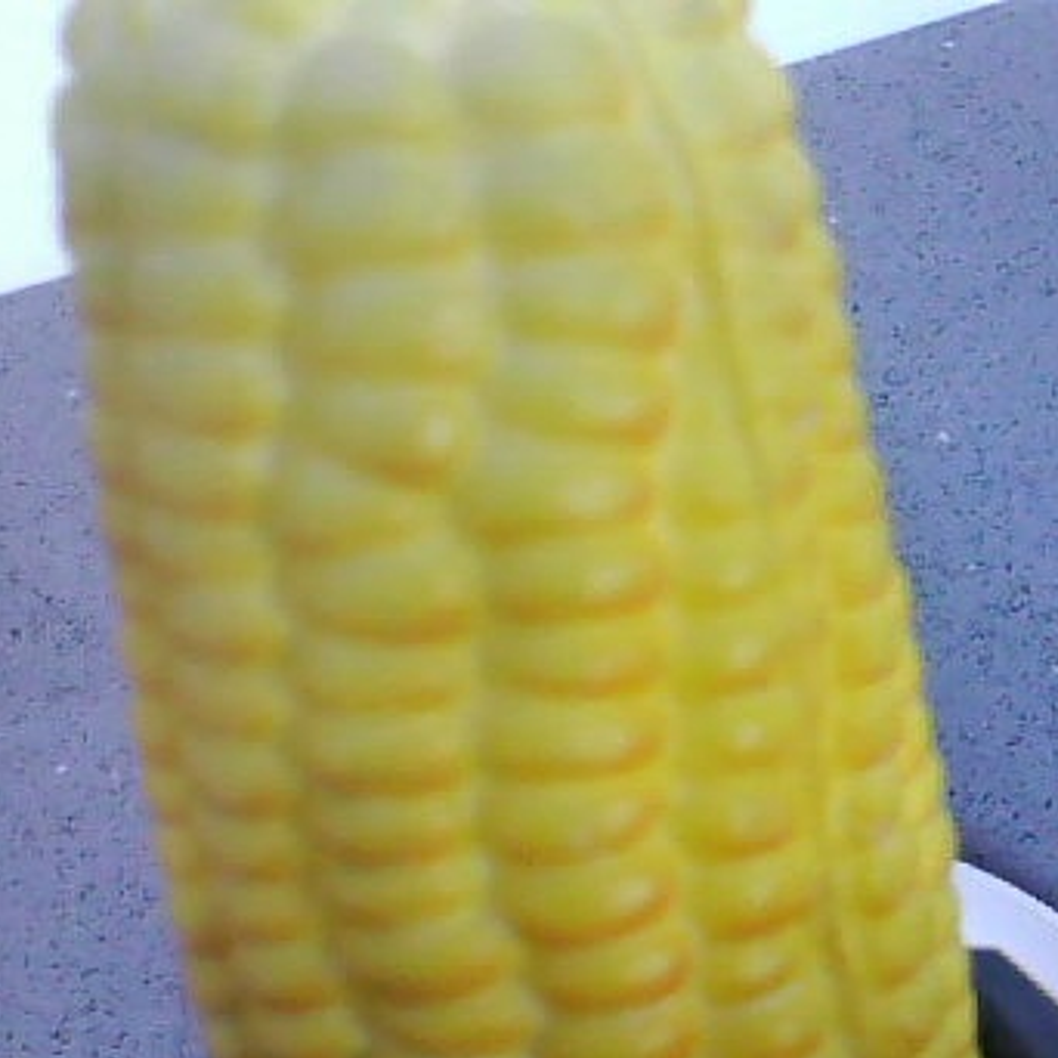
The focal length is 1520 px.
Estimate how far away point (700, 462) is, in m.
0.08
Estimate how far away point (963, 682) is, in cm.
42.8
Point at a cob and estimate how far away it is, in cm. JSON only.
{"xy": [539, 750], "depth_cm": 7.6}
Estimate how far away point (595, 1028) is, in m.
0.08
